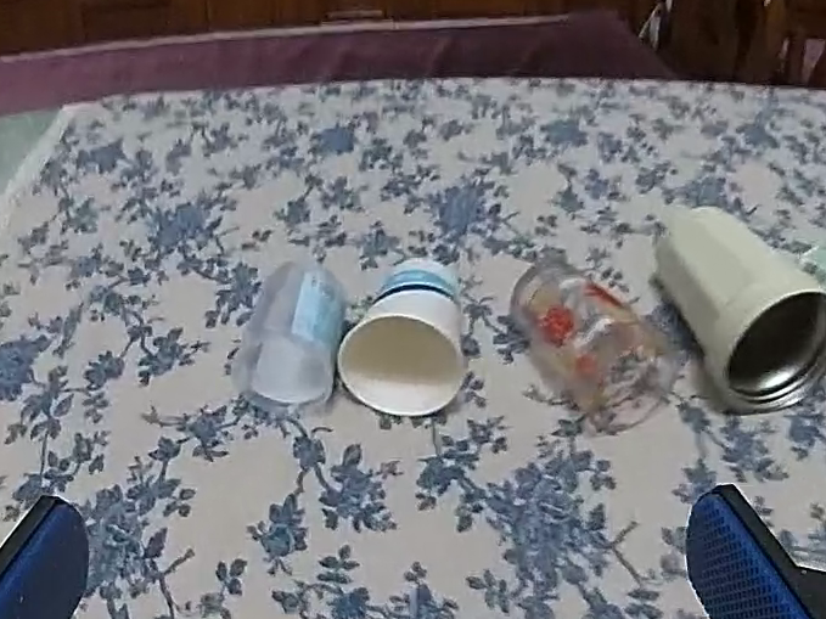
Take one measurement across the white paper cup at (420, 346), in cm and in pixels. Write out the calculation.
Physical size ≈ 6.6 cm
Opposite edges: (368, 310), (464, 377)
Size in the image = √((464 − 368)² + (377 − 310)²) = 117 px
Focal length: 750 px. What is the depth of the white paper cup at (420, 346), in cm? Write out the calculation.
Distance = focal length × physical size / size in the image = 750 × 6.6 / 117 = 42.3 cm
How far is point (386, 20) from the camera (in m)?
1.392
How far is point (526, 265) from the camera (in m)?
0.558
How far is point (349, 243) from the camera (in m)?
0.579
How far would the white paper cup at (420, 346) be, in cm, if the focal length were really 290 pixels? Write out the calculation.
Distance = focal length × physical size / size in the image = 290 × 6.6 / 117 = 16.4 cm
